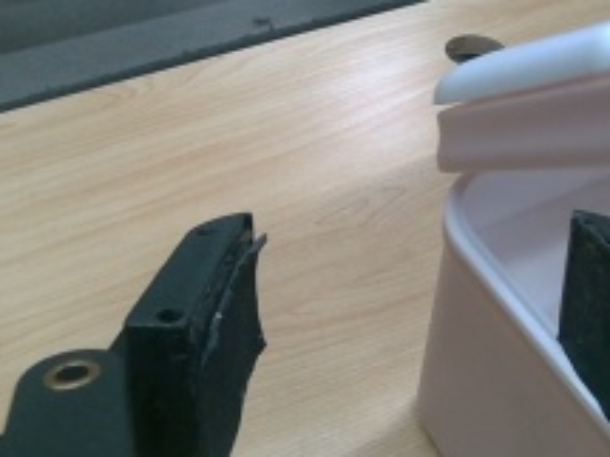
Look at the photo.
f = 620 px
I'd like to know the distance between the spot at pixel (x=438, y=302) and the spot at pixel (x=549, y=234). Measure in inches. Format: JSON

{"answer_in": 1.8}

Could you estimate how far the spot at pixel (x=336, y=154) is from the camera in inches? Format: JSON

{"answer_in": 15.6}

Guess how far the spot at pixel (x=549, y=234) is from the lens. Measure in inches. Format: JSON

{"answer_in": 8.0}

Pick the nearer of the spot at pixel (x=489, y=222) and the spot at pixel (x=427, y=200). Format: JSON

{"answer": "spot at pixel (x=489, y=222)"}

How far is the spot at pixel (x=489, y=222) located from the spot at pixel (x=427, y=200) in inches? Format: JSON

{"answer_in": 6.8}

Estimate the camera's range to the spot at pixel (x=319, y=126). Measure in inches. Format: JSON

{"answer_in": 16.4}

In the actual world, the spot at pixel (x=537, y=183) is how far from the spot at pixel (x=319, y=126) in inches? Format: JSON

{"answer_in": 9.2}

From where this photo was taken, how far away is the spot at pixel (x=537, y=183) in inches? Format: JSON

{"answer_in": 7.8}

